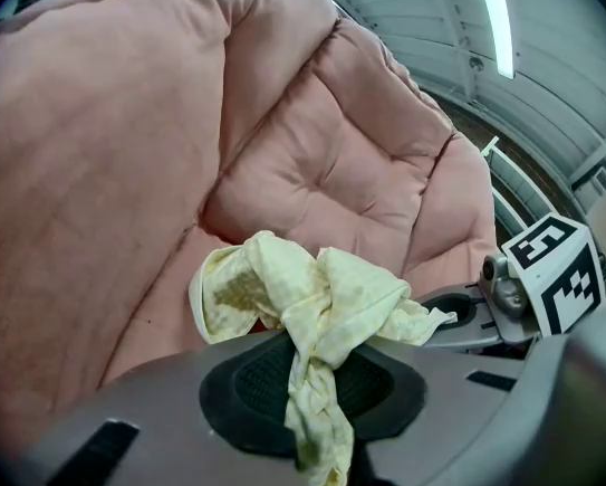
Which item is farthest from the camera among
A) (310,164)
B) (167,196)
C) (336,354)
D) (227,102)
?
(310,164)

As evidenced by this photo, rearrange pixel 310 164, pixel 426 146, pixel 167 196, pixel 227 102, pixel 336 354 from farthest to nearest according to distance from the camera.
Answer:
pixel 426 146 → pixel 310 164 → pixel 227 102 → pixel 167 196 → pixel 336 354

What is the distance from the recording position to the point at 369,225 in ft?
0.950

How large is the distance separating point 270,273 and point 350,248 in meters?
0.199

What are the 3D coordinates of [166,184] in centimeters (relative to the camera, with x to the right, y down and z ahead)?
(-9.0, -3.8, 9.1)

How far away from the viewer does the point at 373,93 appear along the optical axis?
0.721 ft

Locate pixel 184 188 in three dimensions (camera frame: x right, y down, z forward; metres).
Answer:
(-0.093, -0.043, 0.114)

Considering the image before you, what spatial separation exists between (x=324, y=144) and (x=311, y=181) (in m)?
0.060

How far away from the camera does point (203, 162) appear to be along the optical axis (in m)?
0.131

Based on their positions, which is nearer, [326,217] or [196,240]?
[196,240]

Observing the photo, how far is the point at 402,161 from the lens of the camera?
11.45 inches

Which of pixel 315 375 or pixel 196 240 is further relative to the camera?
pixel 196 240

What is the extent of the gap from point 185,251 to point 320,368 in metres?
0.149

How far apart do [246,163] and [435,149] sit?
0.392 m

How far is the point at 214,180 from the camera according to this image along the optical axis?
0.166m

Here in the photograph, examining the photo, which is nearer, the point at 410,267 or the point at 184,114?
the point at 184,114

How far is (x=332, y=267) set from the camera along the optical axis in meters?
0.101

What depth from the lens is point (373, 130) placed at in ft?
0.853

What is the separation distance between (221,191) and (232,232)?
4.9 cm

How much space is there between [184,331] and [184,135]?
0.477 feet

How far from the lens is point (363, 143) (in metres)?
0.268

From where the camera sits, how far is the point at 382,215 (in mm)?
288

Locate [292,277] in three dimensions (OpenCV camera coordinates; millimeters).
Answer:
(-6, 21, 99)
